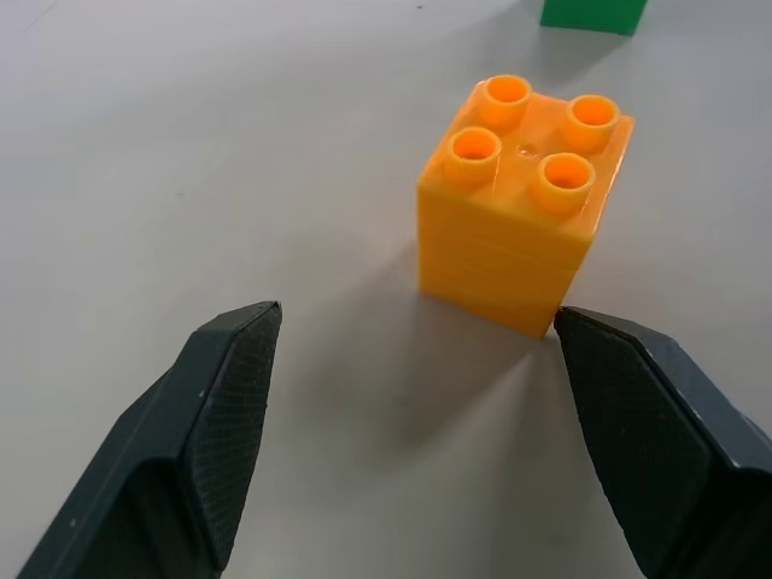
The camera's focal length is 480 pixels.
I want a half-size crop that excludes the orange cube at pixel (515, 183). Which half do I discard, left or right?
right
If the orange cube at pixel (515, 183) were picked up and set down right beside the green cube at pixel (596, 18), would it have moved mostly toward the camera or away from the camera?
away from the camera
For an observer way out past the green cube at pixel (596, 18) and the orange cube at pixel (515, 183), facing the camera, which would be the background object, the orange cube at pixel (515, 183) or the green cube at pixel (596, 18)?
the orange cube
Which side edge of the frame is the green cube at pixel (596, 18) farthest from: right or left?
left
